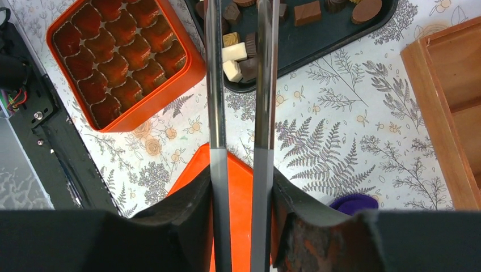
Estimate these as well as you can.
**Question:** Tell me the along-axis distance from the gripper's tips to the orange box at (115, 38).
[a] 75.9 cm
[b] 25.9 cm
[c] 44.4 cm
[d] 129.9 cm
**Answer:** b

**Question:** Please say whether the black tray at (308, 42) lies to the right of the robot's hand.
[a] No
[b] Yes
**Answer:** b

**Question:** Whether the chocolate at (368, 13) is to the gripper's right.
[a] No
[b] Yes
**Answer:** b

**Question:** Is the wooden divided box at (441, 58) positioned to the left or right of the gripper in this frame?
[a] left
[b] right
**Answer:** b

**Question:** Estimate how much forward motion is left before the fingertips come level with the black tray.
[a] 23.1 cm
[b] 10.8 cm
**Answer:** a

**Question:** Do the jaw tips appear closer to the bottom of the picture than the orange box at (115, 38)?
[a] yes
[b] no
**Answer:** a

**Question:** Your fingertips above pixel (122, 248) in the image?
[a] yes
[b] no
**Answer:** a

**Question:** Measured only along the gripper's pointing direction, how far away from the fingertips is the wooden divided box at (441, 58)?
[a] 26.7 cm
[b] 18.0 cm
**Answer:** b

